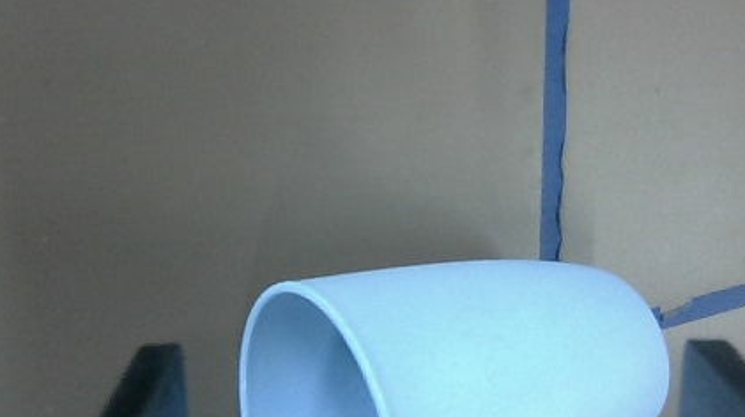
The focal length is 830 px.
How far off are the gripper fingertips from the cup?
0.022 m
